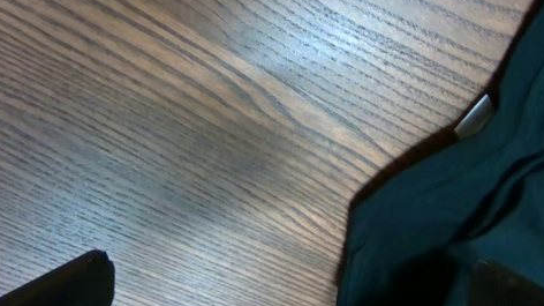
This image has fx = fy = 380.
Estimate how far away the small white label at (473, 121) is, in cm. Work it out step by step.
Actual span ≈ 2.6 cm
Opposite edges: (458, 138), (491, 101)
Apparent span = √((491 − 458)² + (138 − 101)²) = 50 px
Depth = focal length × actual span / apparent span = 380 × 2.6 / 50 = 19.8 cm
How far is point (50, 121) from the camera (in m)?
0.17
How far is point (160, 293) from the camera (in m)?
0.20
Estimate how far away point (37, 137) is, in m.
0.17
